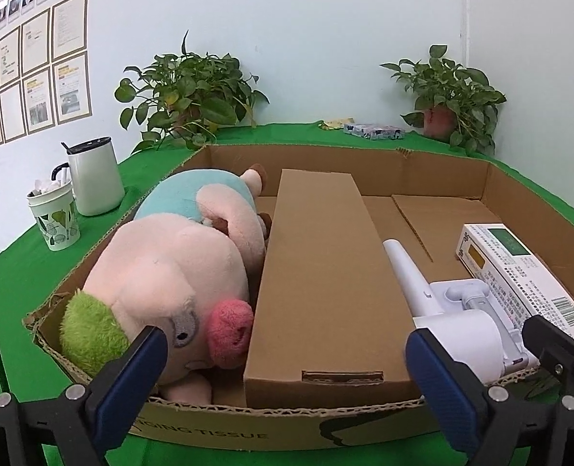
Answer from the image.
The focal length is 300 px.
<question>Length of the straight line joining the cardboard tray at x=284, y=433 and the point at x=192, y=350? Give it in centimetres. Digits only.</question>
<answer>6.3</answer>
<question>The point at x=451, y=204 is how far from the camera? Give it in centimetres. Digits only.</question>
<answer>42.2</answer>
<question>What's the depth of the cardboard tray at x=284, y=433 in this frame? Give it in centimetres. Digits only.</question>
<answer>11.2</answer>
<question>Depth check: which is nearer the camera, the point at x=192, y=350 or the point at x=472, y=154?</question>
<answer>point at x=192, y=350</answer>
